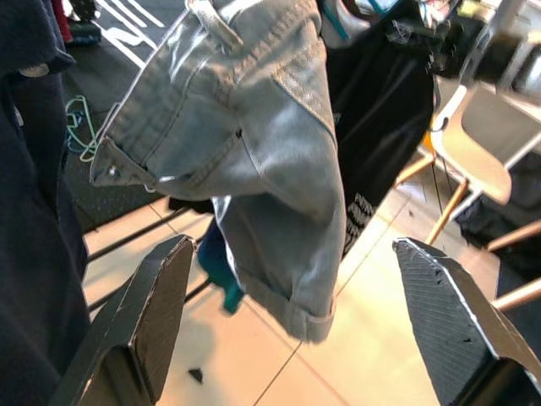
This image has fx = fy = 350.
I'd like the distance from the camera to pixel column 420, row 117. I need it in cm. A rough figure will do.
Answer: Roughly 43 centimeters from the viewpoint.
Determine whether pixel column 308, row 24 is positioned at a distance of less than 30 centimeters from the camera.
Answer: Yep.
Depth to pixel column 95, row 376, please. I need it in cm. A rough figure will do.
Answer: 6 centimeters from the camera.
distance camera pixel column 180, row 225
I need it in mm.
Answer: The depth is 1090 millimeters.
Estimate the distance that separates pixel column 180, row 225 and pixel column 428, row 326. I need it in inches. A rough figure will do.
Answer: About 41 inches, straight-line.
